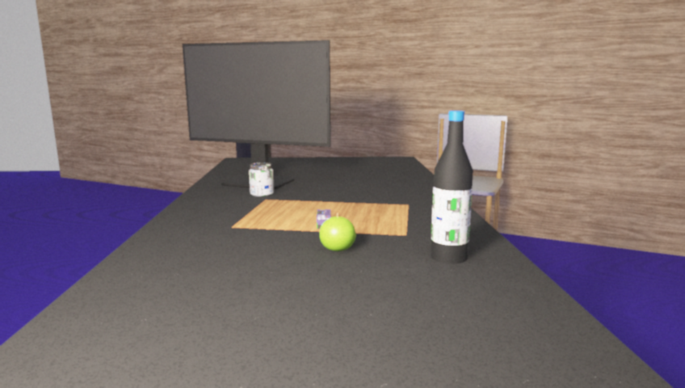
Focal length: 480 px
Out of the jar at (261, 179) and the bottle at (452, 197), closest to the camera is the bottle.
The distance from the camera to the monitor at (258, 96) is 164cm.
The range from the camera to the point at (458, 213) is 95cm.
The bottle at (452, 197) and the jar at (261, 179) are 73cm apart.
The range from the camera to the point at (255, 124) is 166cm.
